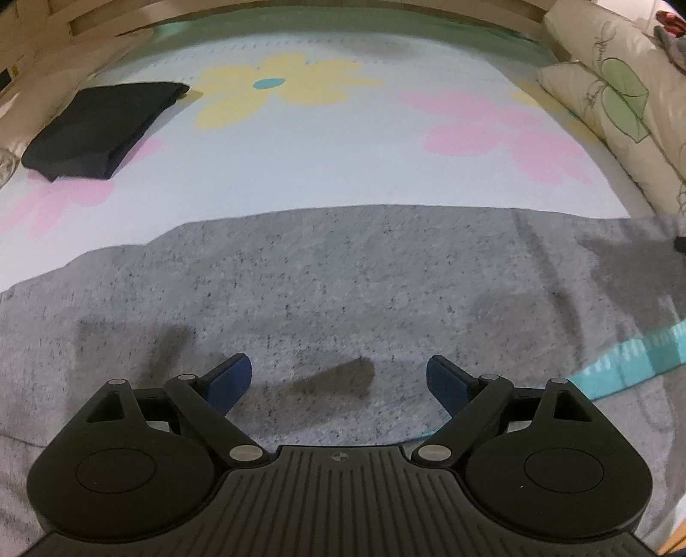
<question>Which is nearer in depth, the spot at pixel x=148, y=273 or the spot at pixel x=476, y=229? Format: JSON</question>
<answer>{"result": "spot at pixel x=148, y=273"}</answer>
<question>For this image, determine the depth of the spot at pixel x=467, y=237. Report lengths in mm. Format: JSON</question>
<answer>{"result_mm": 271}</answer>
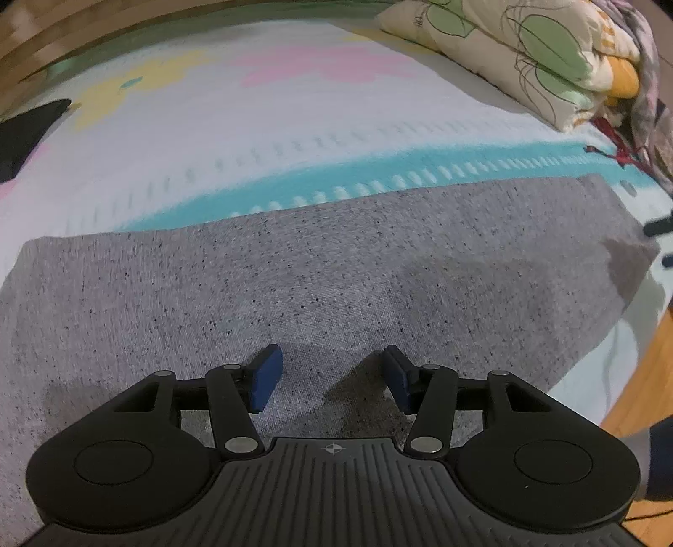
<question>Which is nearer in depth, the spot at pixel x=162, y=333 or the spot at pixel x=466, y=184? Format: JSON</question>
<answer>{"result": "spot at pixel x=162, y=333"}</answer>
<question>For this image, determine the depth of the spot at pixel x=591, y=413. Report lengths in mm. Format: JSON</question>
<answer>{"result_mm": 148}</answer>
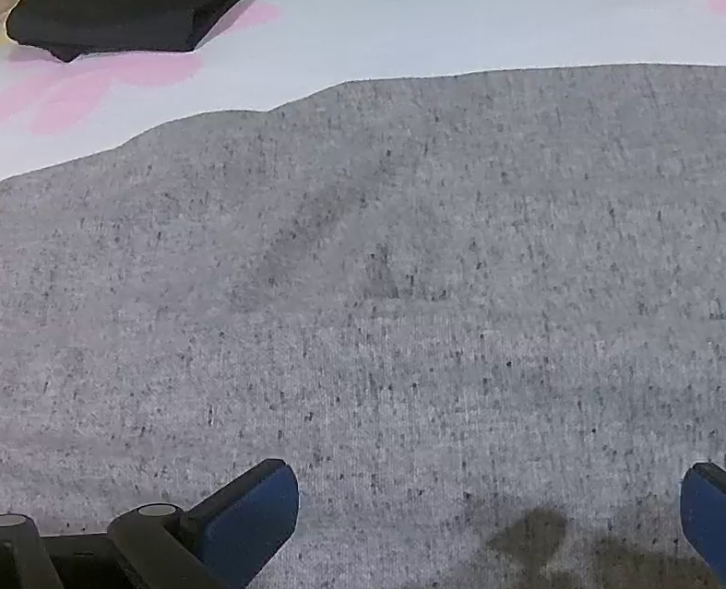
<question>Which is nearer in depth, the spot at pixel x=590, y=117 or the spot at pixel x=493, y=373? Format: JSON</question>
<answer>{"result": "spot at pixel x=493, y=373"}</answer>
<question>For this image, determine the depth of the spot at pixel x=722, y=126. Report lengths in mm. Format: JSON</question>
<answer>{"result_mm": 328}</answer>
